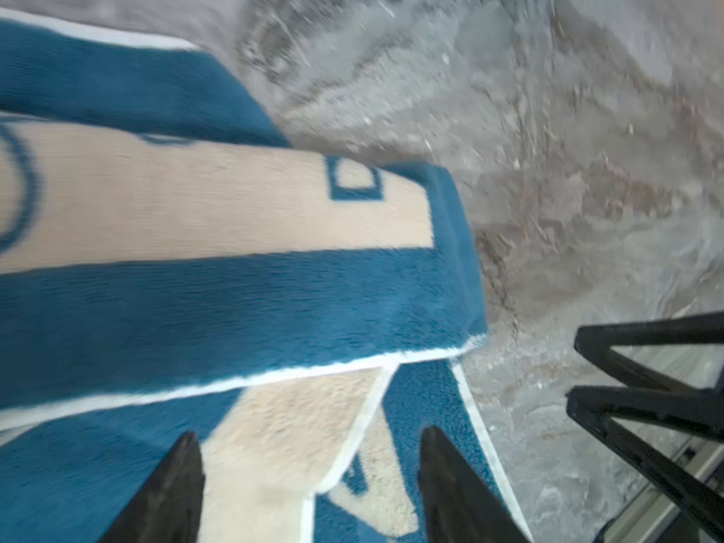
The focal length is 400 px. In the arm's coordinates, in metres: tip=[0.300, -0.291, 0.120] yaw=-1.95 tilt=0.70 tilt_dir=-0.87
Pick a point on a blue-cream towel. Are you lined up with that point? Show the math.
Blue-cream towel: pixel (63, 267)
Spot straight below the gripper: (241, 388)
Gap right in the picture ≈ -0.064 m
Gap up in the picture ≈ 0.044 m
Picture right, in the arm's axes = (cos(yaw), sin(yaw)) = (cos(-1.95), sin(-1.95)) = (-0.370, -0.929)
Picture up, in the arm's axes = (-sin(yaw), cos(yaw)) = (0.929, -0.370)
Move = gap right * picture right + gap up * picture up = -0.064 * (-0.370, -0.929) + 0.044 * (0.929, -0.370) = (0.065, 0.043) m
Goal = tip + move = (0.300, -0.291) + (0.065, 0.043) = (0.365, -0.248) m
Length of the move = sqrt(0.065^2 + 0.043^2) = 0.078 m
Lined up (within 0.02 m)? 0.078 >= 0.02, so no
